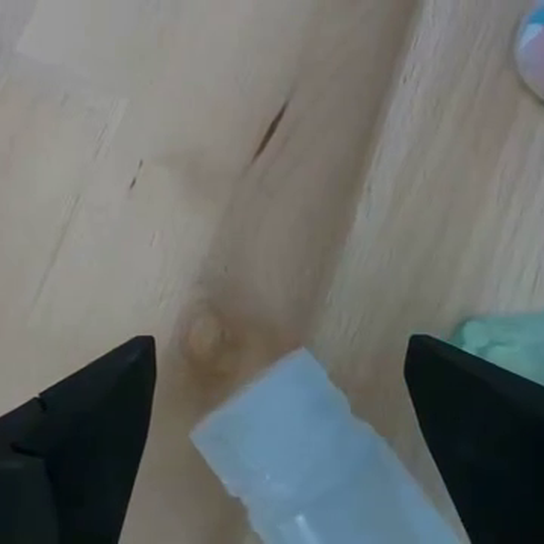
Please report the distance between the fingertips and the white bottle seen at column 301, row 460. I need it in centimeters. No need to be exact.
3 cm
